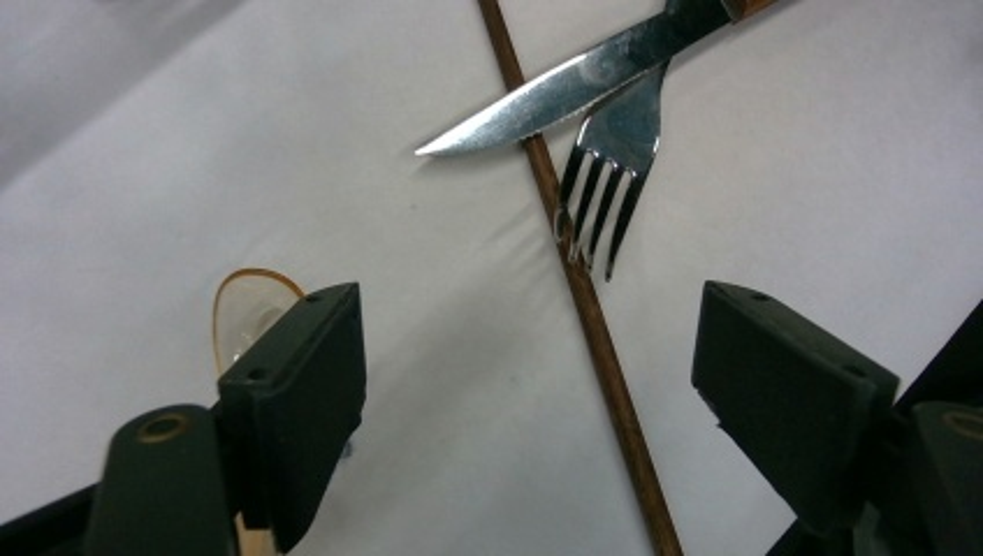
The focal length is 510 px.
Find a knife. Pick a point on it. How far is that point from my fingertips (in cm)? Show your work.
Where the fingertips would meet: at (534, 311), depth ≈ 11.4 cm
Knife: at (592, 75), depth ≈ 14.6 cm
Ahead = object depth - fingertip depth = 14.6 - 11.4 = 3.2 cm
Right of the fingertips ≈ 2.0 cm
Down from the fingertips ≈ -6.7 cm
Distance = √(ahead² + right² + down²) = √(3.2² + 2.0² + (-6.7)²) = 7.7 cm
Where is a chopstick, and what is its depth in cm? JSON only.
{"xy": [608, 374], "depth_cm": 14.5}
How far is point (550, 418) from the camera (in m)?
0.143
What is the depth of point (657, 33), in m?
0.151
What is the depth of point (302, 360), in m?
0.070
